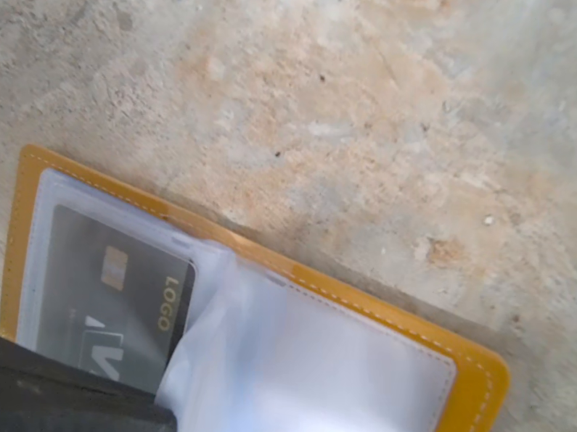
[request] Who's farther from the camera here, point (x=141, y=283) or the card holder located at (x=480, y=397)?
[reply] Point (x=141, y=283).
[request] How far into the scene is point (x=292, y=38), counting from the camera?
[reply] 13.4 cm.
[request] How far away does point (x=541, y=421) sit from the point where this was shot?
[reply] 11.3 cm.
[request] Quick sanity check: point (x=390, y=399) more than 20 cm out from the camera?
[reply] No.
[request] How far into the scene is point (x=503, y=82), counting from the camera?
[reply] 11.3 cm.
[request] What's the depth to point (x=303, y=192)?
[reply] 13.5 cm.
